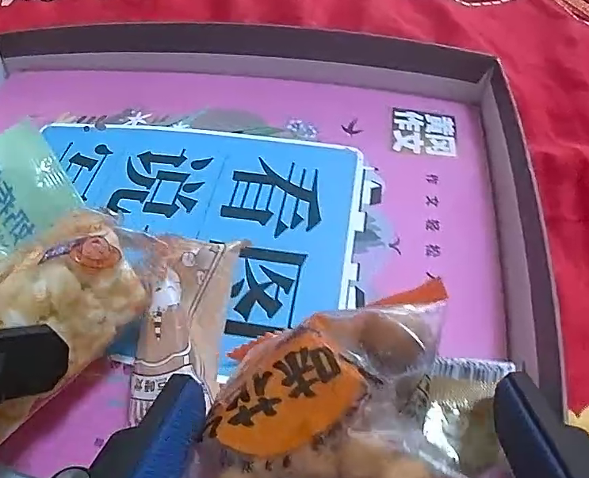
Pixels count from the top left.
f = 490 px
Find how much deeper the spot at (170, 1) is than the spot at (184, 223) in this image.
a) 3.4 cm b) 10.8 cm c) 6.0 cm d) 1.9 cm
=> b
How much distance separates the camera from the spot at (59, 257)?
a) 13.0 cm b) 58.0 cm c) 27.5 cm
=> a
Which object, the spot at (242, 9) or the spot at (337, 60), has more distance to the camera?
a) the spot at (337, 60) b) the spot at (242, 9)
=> b
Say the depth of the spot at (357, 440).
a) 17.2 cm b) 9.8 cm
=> b
